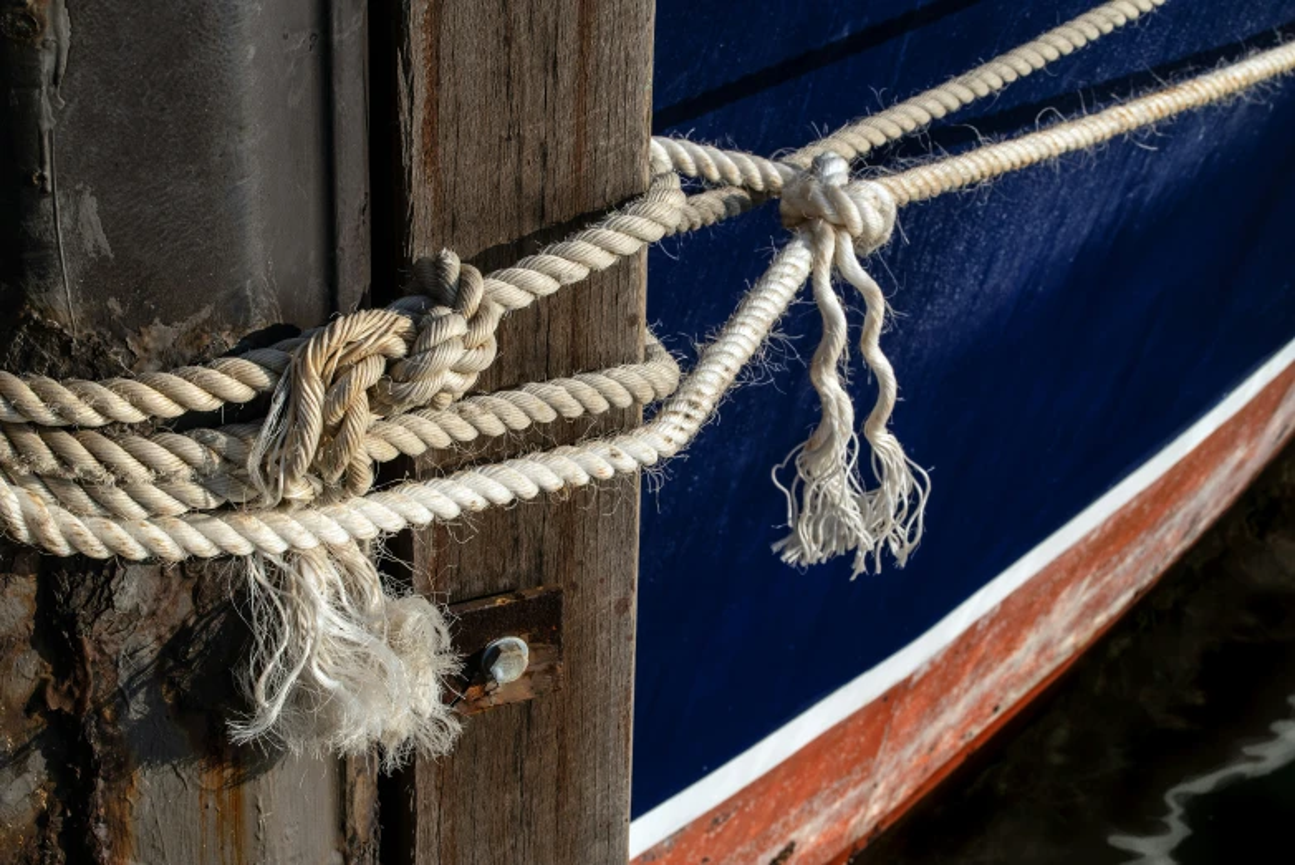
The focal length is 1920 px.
(1) does the rope knot seen at (x=446, y=335) exceed 2 meters in distance from the camera
(Y/N)
Solution: N.
(2) 3 meters: is the frayed rope end seen at (x=345, y=660) farther than that from the camera? (Y/N)
Solution: N.
(3) what depth is the rope tassel seen at (x=837, y=439) at
Answer in m.
Solution: It's 1.47 meters away.
(4) Give the depth of the large knot seen at (x=371, y=381) relative to the camera. Answer in m.
Solution: About 1.18 meters from the camera.
(5) How far is the rusty metal bracket seen at (x=497, y=625) from where the picture was taken, in m?
Solution: 1.35 meters from the camera.
